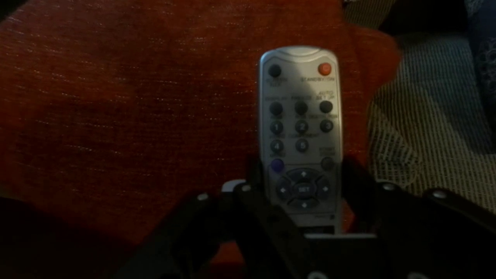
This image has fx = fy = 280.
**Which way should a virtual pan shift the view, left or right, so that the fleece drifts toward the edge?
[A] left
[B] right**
[B] right

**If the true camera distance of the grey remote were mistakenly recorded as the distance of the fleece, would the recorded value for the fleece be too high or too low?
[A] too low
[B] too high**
[A] too low

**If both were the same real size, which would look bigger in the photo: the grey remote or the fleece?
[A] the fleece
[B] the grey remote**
[B] the grey remote

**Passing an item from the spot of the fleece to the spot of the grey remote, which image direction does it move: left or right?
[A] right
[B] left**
[A] right

